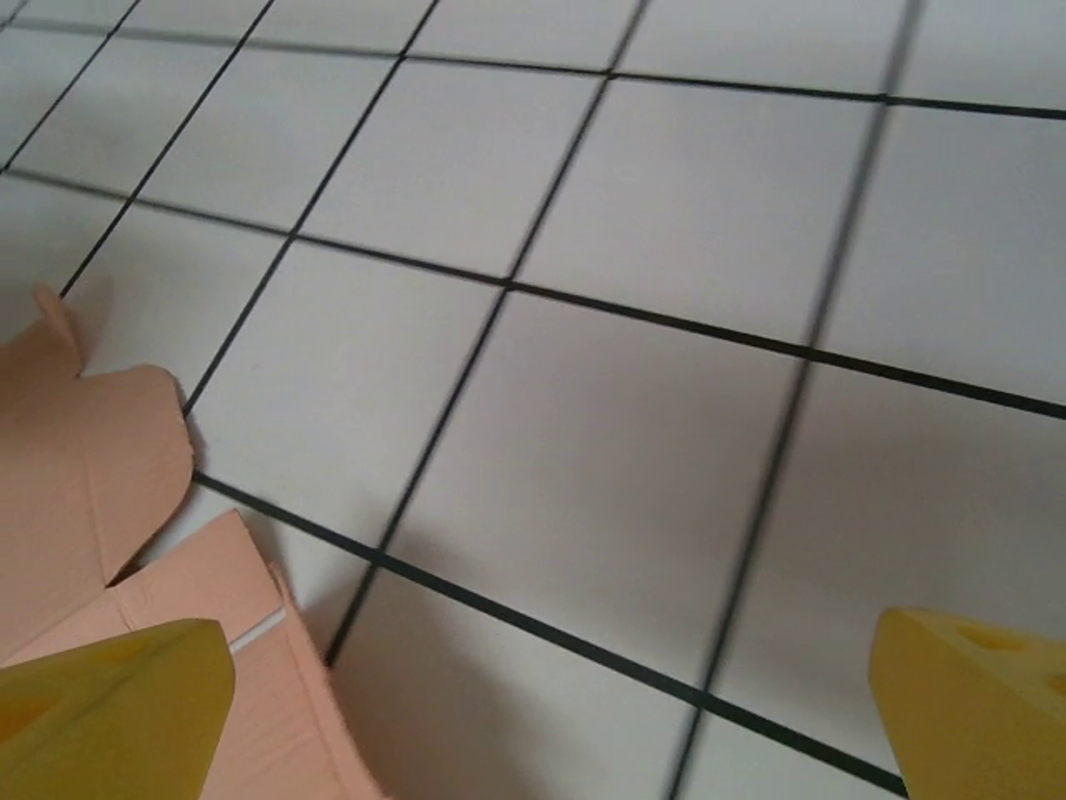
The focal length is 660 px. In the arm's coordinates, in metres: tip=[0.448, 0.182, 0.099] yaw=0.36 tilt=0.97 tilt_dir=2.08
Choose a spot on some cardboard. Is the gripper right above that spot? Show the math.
Cardboard: at (94, 449)
Going straight down, the gripper lands at: (622, 694)
Gap right in the image ≈ -0.191 m
Gap up in the image ≈ 0.090 m
Image right, in the arm's axes = (cos(yaw), sin(yaw)) = (cos(0.36), sin(0.36)) = (0.936, 0.352)
Image up, in the arm's axes = (-sin(yaw), cos(yaw)) = (-0.352, 0.936)
Move = gap right × image right + gap up × image up = -0.191 × (0.936, 0.352) + 0.090 × (-0.352, 0.936) = (-0.210, 0.017) m
Target = tip + move = (0.448, 0.182) + (-0.210, 0.017) = (0.238, 0.199) m
Length of the move = √((-0.210)² + 0.017²) = 0.211 m
Lined up (within 0.02 m)? 0.211 ≥ 0.02, so no
